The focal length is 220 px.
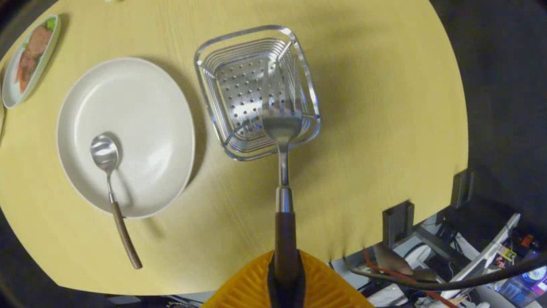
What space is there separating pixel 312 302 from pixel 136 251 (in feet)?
1.06

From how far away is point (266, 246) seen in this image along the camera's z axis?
0.29 m

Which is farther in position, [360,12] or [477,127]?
[477,127]

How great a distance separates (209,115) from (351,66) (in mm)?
193

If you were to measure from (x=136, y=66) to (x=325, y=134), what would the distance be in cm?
25.4

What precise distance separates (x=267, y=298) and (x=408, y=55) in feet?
1.24

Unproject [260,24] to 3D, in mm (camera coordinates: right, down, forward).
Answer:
(-20, -189, 235)

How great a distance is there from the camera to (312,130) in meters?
0.27

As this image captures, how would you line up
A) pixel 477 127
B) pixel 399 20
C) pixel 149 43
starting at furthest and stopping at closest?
pixel 477 127, pixel 399 20, pixel 149 43

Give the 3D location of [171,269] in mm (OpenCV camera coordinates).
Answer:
(-170, 206, 282)

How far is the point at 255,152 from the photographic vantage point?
10.56 inches

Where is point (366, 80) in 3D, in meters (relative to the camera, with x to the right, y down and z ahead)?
(0.122, -0.117, 0.265)

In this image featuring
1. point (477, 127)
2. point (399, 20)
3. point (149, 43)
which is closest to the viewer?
point (149, 43)

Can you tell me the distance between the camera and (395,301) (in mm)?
783

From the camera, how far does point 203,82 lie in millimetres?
240

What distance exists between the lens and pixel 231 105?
24.7cm

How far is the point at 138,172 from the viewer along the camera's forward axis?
249 millimetres

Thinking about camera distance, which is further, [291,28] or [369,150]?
[369,150]

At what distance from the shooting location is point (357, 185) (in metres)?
0.29

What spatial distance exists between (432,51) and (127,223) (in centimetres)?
58.3

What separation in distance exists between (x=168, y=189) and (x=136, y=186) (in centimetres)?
5.4

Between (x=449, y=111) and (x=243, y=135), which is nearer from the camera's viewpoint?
(x=243, y=135)

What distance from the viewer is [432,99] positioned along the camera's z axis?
0.28m
